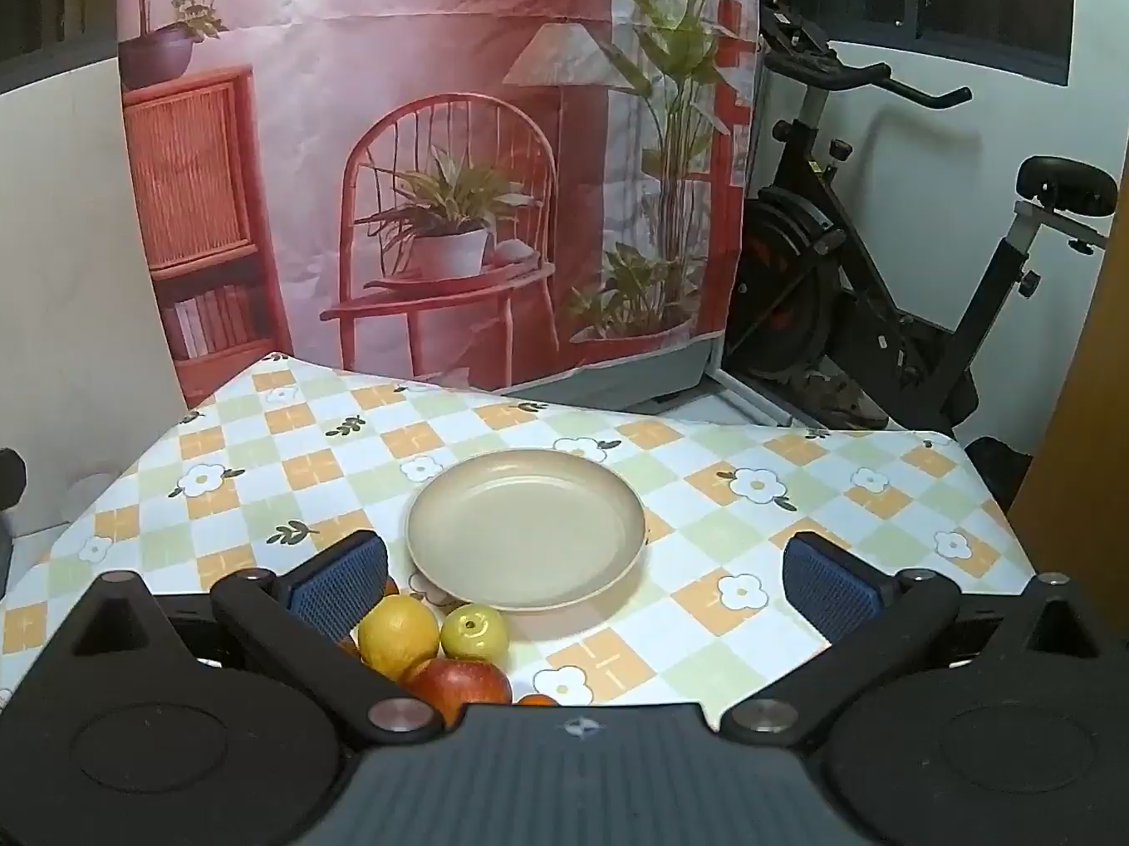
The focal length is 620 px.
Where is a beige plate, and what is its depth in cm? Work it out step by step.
Pixel: (513, 531)
Endpoints: (405, 534), (644, 525)
Apparent size = √((644 - 405)² + (534 - 525)²) = 239 px
Physical size ≈ 19.6 cm
Depth = focal length × physical size / apparent size = 620 × 19.6 / 239 = 50.8 cm
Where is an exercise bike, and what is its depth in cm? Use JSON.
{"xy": [809, 291], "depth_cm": 140.5}
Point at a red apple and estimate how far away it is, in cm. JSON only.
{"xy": [444, 681], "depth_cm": 32.4}
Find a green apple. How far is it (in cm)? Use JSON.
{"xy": [472, 633], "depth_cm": 37.9}
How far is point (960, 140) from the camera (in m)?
1.21
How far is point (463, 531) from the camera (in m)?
0.51
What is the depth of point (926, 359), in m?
1.17
